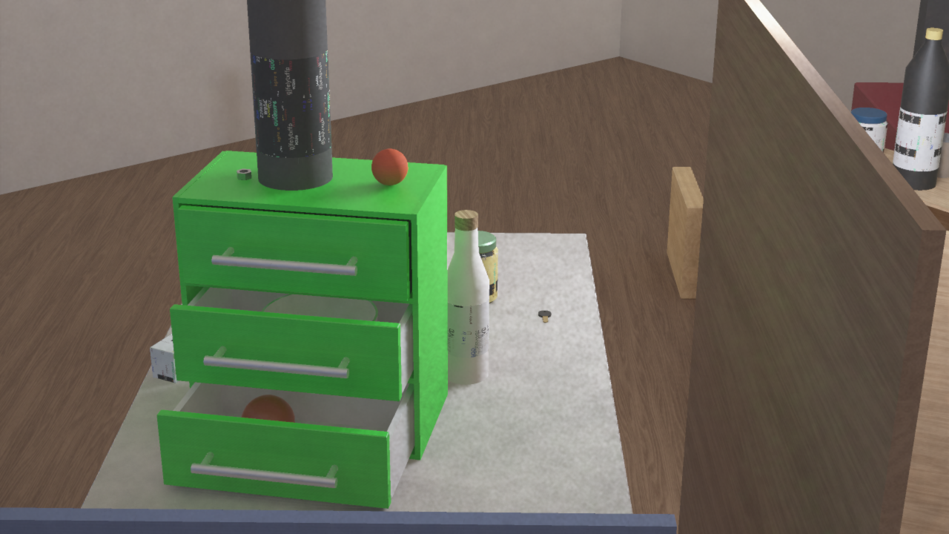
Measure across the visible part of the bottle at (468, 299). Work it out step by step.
Real size ≈ 23.7 cm
Edge pixels: (468, 210), (468, 383)
Apparent size = 383 − 210 = 173 px
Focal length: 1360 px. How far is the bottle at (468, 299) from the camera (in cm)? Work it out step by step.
Distance from the camera = focal length × real size ÷ apparent size = 1360 × 23.7 ÷ 173 = 186.3 cm
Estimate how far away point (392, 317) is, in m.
1.686
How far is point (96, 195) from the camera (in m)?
4.681
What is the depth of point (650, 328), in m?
3.744
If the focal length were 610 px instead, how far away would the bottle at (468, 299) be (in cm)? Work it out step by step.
Distance from the camera = focal length × real size ÷ apparent size = 610 × 23.7 ÷ 173 = 83.6 cm
